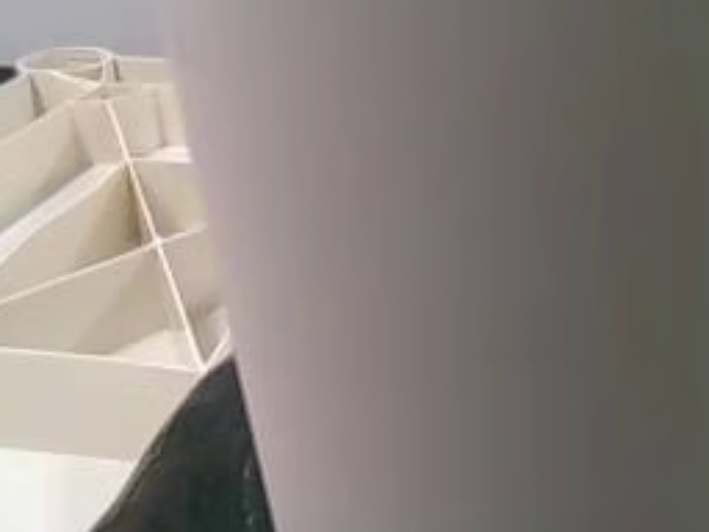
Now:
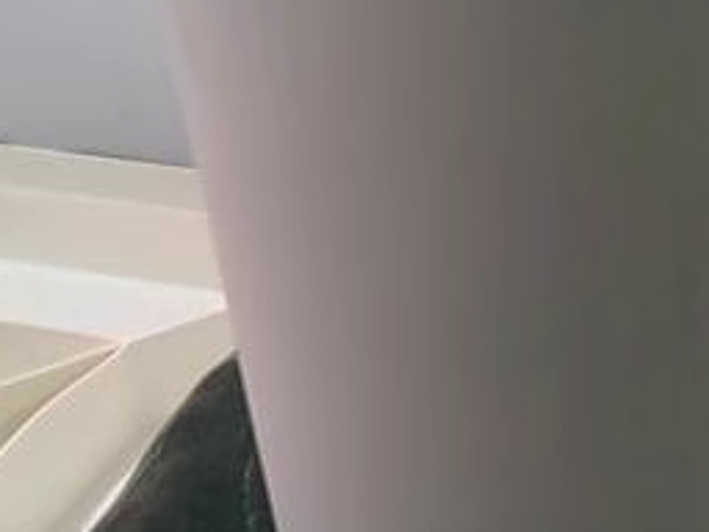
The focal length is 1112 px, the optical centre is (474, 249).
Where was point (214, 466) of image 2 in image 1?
on the gripper
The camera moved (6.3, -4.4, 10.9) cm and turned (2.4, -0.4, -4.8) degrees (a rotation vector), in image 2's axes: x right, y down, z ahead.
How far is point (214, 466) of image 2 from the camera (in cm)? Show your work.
Same point in image 1: it moves with the camera, so can't triangulate
Estimated depth ~ 6.6 cm
